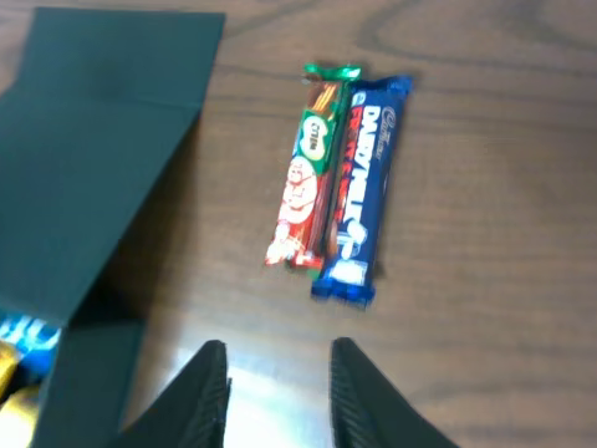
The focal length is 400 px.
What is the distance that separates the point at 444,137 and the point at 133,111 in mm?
228

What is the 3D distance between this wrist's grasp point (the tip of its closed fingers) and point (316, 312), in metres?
0.17

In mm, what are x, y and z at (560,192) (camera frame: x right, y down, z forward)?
(151, -18, 242)

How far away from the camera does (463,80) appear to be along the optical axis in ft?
0.86

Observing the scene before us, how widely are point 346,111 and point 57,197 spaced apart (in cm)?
20.4

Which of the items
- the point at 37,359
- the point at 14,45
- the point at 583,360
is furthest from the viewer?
the point at 14,45

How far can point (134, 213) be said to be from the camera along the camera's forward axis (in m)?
0.25

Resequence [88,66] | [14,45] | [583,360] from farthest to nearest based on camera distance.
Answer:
[14,45]
[88,66]
[583,360]

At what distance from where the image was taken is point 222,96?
0.990 feet

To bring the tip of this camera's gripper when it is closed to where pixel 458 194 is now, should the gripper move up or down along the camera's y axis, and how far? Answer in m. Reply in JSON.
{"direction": "up", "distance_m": 0.052}

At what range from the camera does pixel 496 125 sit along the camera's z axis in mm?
255

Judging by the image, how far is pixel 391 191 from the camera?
10.39 inches

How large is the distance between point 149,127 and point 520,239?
25.9cm

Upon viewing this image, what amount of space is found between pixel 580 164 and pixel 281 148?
0.593 feet

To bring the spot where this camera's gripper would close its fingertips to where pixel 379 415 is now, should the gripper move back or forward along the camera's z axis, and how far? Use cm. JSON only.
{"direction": "back", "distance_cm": 3.4}

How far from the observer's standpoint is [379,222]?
25.1 centimetres

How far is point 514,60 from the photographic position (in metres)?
0.26

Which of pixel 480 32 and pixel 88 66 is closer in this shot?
pixel 480 32

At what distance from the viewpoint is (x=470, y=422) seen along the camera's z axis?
23.7 centimetres

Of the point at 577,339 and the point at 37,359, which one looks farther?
the point at 37,359

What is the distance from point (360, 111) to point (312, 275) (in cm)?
11.0

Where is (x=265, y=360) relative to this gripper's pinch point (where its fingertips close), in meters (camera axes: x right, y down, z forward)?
(-0.016, 0.056, 0.174)

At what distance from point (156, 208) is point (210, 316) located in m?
0.09

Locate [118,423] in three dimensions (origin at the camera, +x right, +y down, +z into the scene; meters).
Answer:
(-0.131, 0.146, 0.285)

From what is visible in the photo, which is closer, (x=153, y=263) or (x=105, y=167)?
(x=105, y=167)

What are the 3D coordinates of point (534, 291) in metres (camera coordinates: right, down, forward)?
(0.134, 0.039, 0.238)

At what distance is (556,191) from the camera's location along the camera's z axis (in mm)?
242
